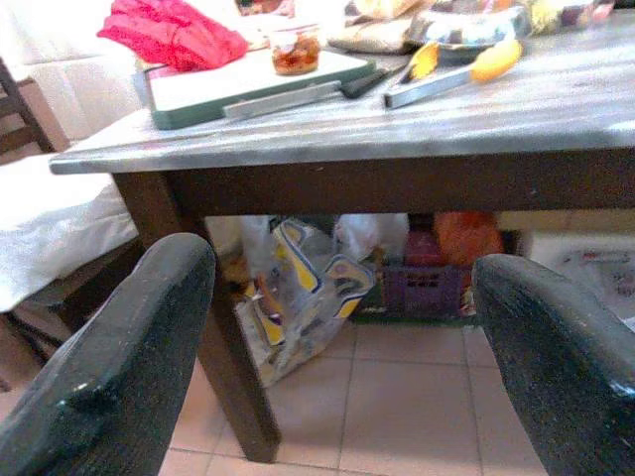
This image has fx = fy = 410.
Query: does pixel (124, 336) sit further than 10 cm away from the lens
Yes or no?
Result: No
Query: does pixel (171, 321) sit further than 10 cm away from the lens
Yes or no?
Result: No
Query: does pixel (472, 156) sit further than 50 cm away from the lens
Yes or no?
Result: No
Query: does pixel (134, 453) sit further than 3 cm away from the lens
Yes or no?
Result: Yes
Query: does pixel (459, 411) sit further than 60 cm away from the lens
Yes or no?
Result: Yes
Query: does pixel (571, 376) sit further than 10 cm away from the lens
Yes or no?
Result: No
